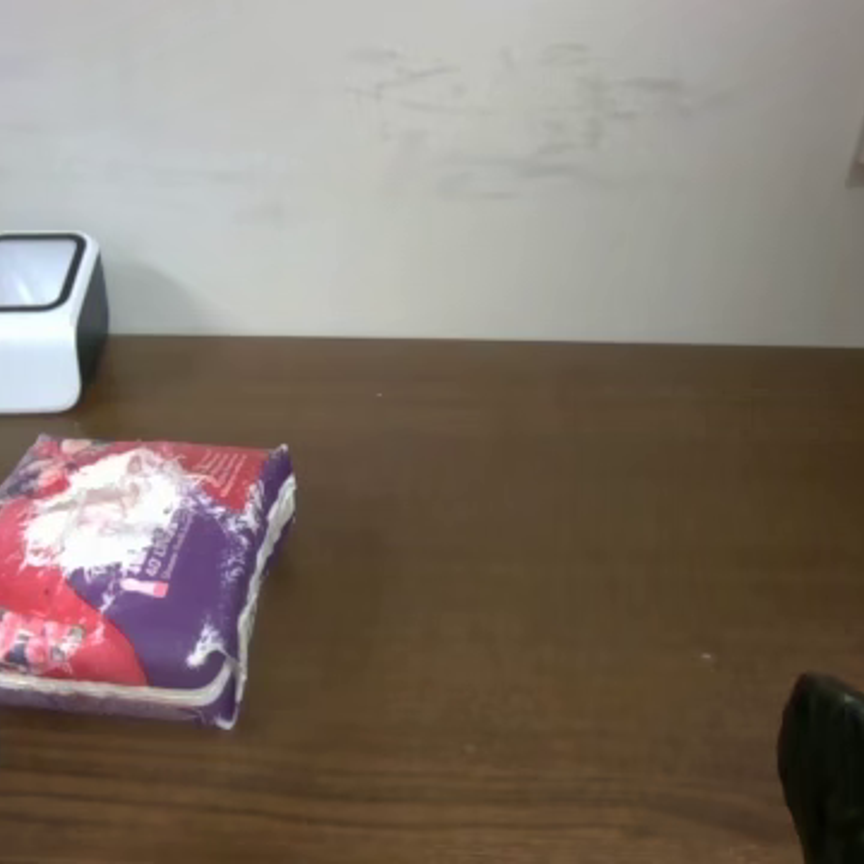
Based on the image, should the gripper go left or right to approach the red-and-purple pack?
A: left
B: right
A
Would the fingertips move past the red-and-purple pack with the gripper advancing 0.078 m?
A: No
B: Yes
A
